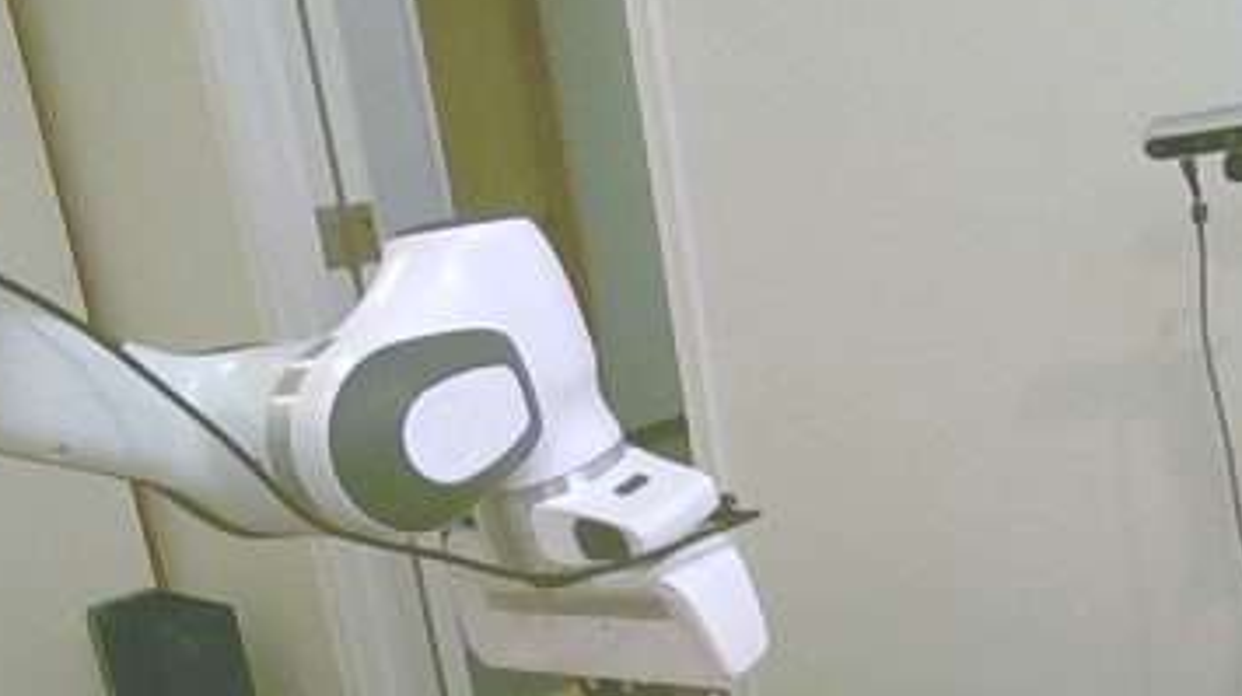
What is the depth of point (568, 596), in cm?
73.8
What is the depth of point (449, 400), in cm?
60.9
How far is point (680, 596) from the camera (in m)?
0.675
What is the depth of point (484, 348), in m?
0.627
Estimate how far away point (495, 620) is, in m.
0.782
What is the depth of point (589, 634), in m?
0.739
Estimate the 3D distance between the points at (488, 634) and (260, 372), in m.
0.216
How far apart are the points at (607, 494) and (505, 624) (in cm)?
13.2
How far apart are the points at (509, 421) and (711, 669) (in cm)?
16.2
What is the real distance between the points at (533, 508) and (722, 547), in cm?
9.6
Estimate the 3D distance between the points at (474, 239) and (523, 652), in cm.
24.5
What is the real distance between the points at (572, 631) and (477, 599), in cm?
7.0
